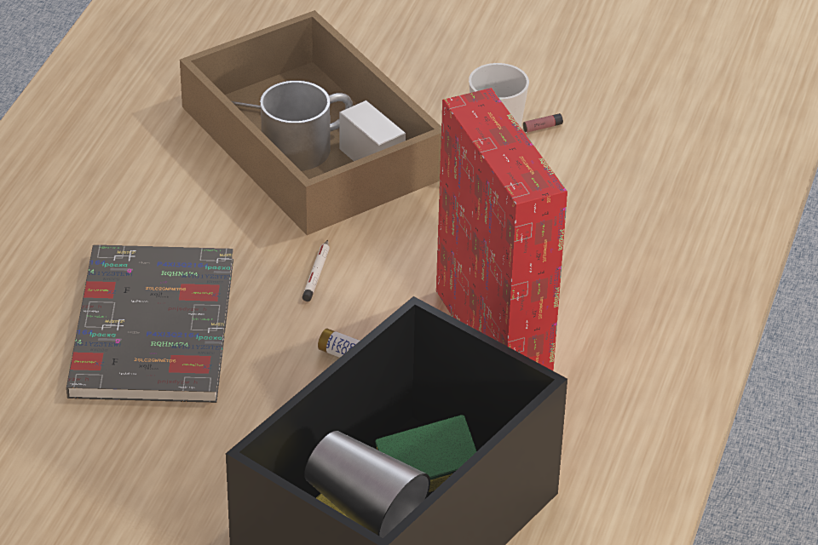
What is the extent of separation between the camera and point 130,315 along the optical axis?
274.5 cm

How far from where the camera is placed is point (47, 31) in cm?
445.8

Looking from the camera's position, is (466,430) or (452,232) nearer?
(466,430)

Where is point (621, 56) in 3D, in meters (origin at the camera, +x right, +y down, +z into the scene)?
(0.280, -0.284, 3.167)

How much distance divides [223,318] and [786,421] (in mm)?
1270

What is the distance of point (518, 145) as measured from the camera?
2.566 meters

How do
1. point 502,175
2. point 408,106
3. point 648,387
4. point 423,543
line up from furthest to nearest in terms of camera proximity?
point 408,106 > point 648,387 > point 502,175 > point 423,543

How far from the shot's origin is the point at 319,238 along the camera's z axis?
113.31 inches

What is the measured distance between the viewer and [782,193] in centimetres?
295.8

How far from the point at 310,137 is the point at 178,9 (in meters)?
0.393

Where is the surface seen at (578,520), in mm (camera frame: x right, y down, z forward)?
(178, 262, 2541)

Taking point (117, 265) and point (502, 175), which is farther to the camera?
point (117, 265)

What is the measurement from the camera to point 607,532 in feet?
8.296

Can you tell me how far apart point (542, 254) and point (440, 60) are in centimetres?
66.0

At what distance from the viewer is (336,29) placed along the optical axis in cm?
320.1

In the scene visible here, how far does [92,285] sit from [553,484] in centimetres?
60.6

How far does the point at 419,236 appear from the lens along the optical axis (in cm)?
288.5
